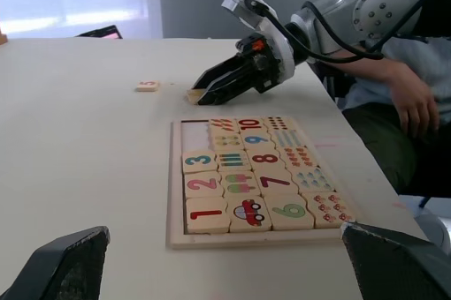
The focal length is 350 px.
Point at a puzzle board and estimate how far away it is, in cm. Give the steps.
Position in the image: (253, 184)
Edge pixels: (169, 184), (334, 178)
Apparent span = √((334 − 169)² + (184 − 178)²) = 165 px
Physical span ≈ 13.1 cm
Distance from the camera = focal length × physical span ÷ apparent span = 350 × 13.1 ÷ 165 = 27.8 cm
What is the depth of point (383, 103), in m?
0.902
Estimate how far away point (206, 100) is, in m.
0.411
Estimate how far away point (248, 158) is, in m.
0.296
